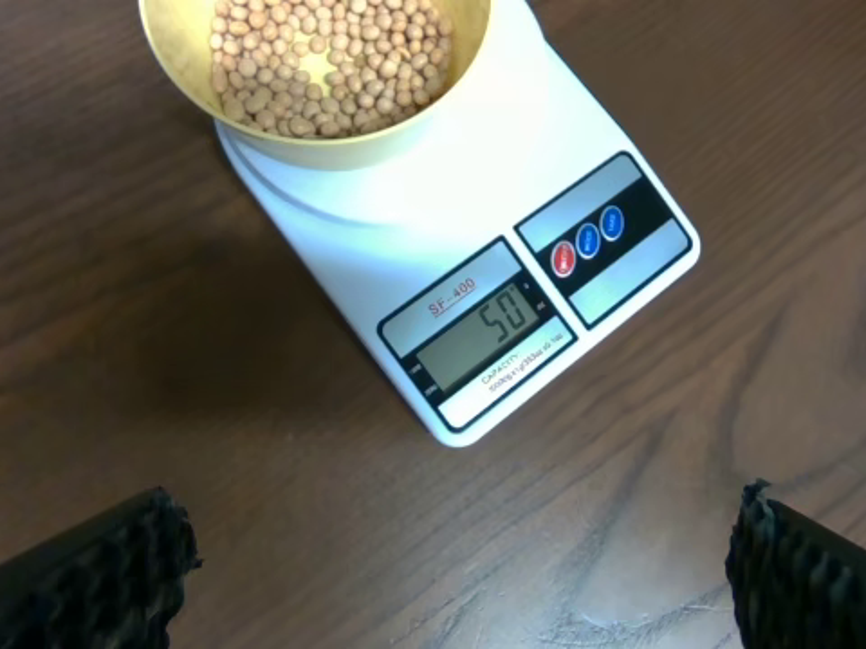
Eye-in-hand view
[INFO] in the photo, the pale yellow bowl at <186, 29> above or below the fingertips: above
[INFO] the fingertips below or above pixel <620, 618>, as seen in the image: above
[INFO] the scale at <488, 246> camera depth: 25 cm
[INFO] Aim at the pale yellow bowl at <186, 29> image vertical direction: up
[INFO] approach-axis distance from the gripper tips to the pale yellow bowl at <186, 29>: 16 cm
